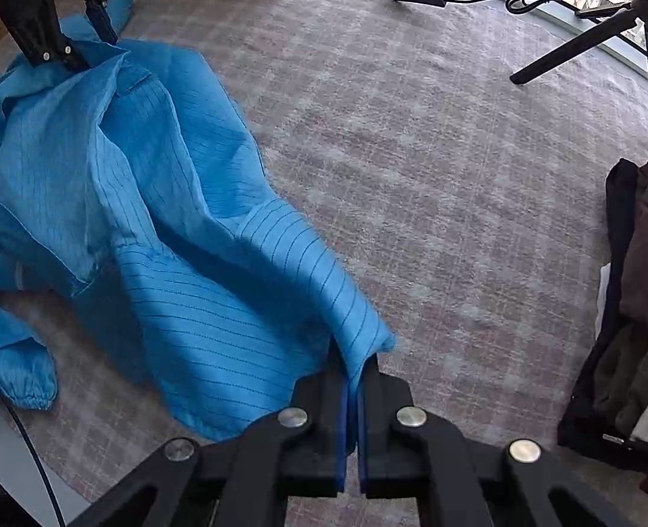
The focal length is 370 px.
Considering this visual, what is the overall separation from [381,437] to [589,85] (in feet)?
1.474

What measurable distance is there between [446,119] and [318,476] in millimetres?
297

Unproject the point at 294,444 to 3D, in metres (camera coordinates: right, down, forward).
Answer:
(-0.007, 0.039, 0.073)

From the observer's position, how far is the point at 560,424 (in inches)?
8.07

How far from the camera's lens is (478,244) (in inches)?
9.97

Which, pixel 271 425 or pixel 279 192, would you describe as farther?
pixel 279 192

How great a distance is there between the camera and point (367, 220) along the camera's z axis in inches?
10.27

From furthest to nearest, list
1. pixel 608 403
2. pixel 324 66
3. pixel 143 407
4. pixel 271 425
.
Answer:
pixel 324 66, pixel 143 407, pixel 608 403, pixel 271 425

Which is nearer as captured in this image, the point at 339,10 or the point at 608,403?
the point at 608,403

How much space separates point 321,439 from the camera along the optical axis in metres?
0.074

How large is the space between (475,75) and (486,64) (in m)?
0.026

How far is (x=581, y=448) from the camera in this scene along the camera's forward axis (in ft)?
0.601

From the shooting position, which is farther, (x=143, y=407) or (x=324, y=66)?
(x=324, y=66)

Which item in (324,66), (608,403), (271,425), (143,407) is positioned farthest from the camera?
(324,66)

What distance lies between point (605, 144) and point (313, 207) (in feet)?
1.008

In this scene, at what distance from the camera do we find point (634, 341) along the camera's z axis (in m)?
0.170

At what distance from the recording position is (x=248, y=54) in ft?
1.035

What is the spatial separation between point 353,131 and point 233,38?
0.589ft

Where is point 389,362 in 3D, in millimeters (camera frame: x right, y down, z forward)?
(42, 65, 232)

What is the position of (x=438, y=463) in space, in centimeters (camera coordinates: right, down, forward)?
(2.1, 3.9, 6.1)

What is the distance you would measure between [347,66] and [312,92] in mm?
47

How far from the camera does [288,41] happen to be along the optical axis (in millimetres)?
320

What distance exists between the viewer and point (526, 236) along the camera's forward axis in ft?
0.834
